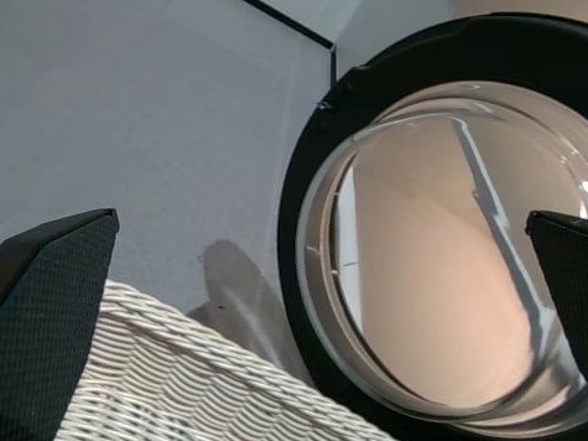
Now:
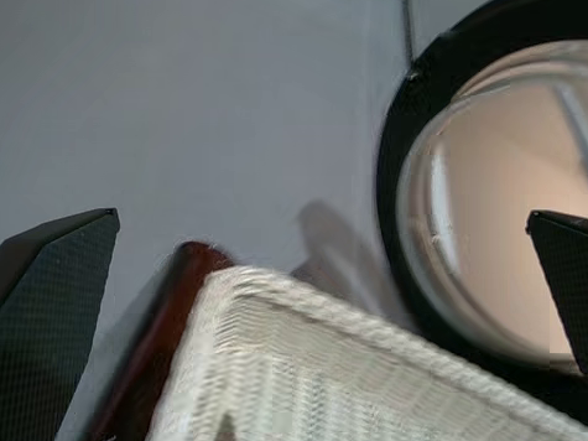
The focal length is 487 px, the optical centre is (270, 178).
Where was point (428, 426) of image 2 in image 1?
out of view
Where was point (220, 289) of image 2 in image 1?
hidden
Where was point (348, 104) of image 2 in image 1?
[266, 147]
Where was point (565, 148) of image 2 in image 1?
[464, 186]
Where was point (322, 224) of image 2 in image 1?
[227, 264]
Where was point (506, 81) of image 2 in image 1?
[413, 116]
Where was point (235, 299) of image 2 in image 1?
hidden
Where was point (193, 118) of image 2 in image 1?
[101, 141]
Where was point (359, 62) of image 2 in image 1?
[282, 108]
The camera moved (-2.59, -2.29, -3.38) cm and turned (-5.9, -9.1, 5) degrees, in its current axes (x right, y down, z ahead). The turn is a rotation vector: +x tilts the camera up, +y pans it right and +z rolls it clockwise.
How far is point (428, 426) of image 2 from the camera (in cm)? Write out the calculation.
Same point in image 1: out of view, so can't triangulate
Estimated depth: about 31.6 cm
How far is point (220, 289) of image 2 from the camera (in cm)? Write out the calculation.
Same point in image 1: hidden, so can't triangulate
Estimated depth: about 28.1 cm
